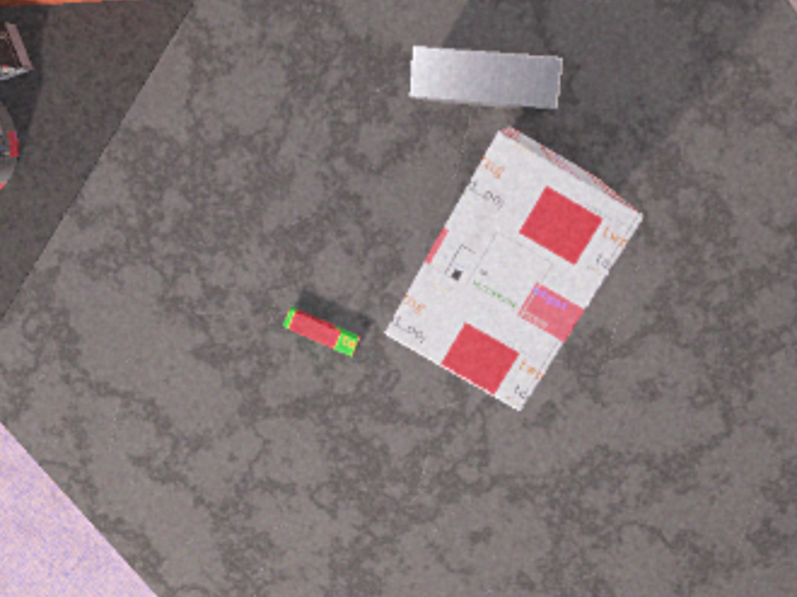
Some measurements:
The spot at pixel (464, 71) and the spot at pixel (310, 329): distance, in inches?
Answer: 9.2
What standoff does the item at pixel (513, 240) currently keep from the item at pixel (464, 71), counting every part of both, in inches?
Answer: 0.5
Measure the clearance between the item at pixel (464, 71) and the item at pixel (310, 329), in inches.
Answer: 6.9
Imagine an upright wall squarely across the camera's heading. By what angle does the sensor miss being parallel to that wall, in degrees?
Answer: 75
